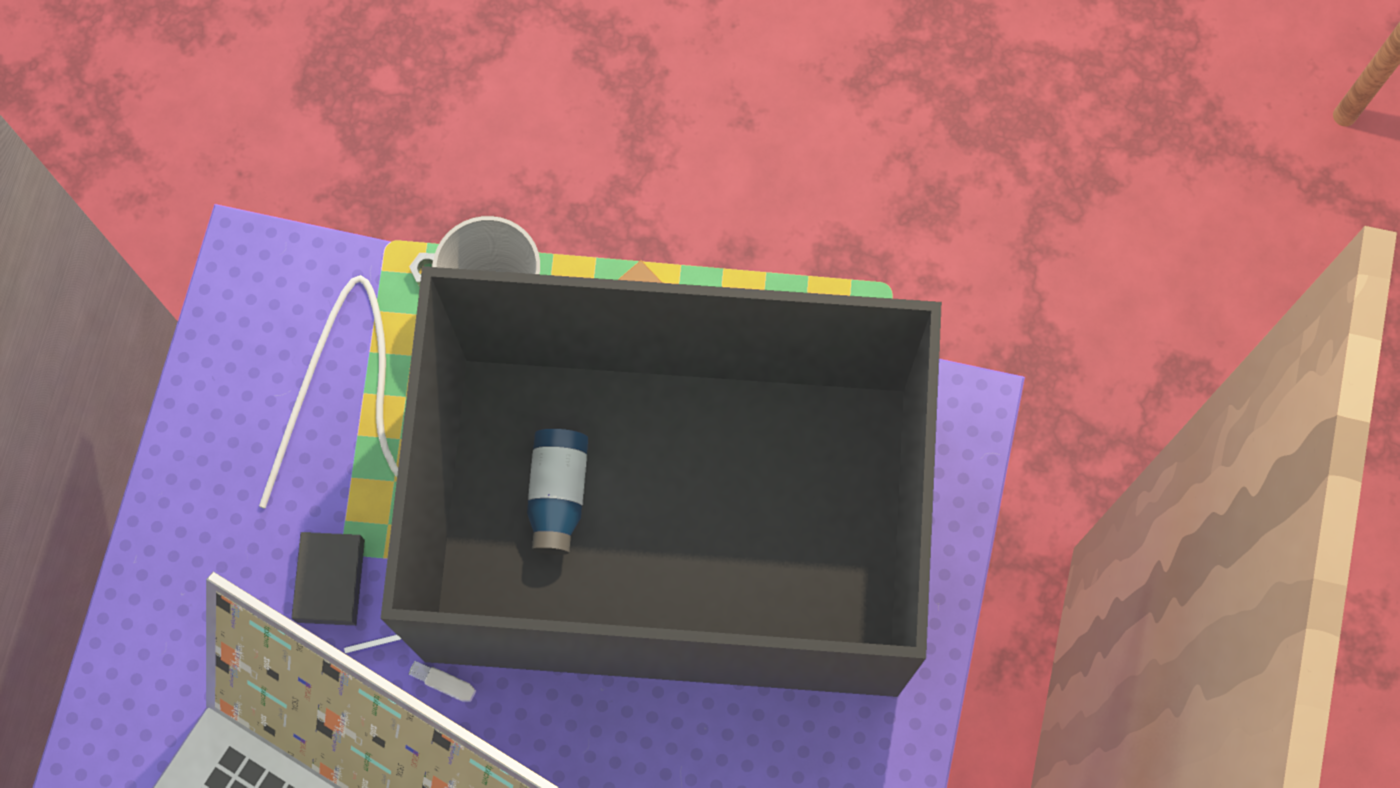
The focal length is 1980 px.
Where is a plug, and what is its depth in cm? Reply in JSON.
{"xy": [443, 682], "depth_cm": 157.1}
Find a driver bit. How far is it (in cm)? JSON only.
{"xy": [372, 644], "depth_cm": 158.6}
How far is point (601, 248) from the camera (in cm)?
234.0
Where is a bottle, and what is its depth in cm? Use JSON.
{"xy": [556, 488], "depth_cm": 157.8}
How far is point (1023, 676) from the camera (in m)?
2.20
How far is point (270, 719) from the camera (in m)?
1.52
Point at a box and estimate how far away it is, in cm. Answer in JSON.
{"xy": [328, 578], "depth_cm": 158.4}
